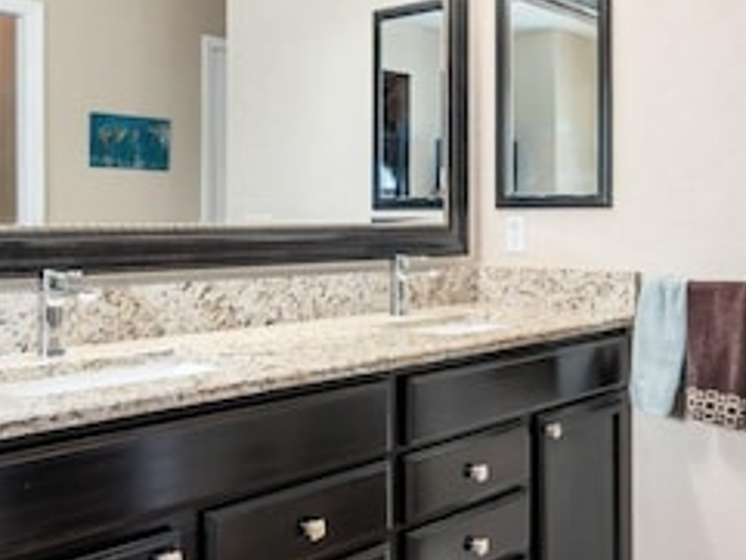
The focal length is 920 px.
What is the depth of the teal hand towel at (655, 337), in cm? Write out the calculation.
Endpoints: (661, 275), (656, 416)
Physical span ≈ 38.2 cm
Span in the image = √((661 - 656)² + (416 - 275)²) = 141 px
Depth = focal length · physical span / span in the image = 920 · 38.2 / 141 = 249.2 cm
